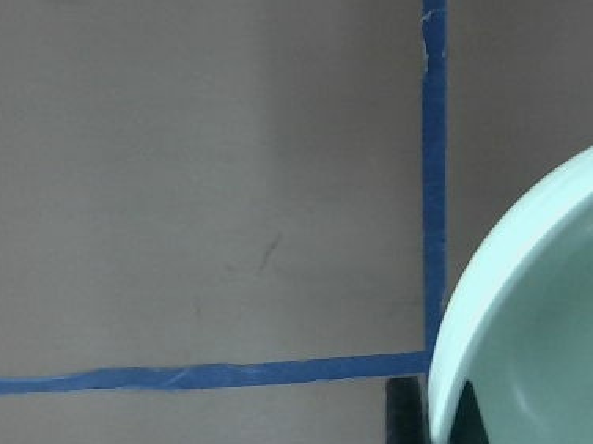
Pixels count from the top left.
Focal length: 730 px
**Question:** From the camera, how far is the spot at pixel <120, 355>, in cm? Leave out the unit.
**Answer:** 31.9

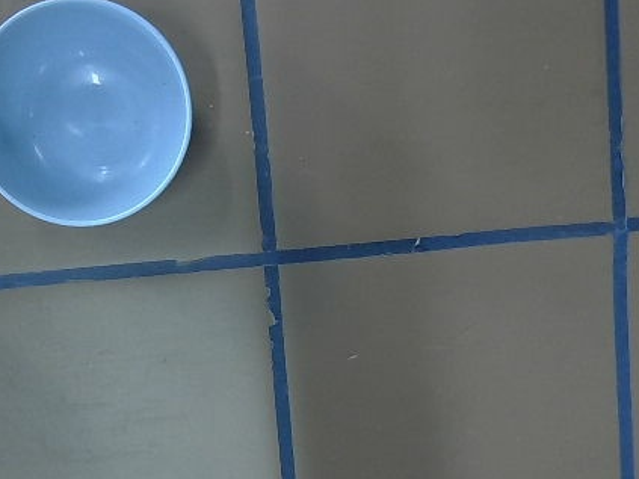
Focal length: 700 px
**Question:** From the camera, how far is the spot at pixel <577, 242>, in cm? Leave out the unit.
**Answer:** 49.7

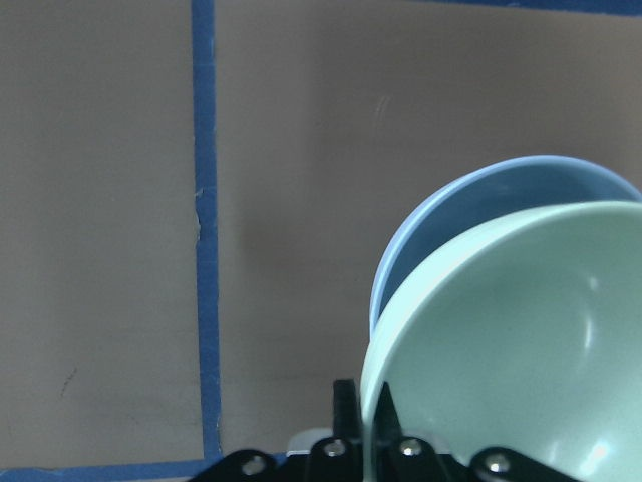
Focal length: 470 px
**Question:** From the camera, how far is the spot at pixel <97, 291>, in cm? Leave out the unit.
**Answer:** 22.4

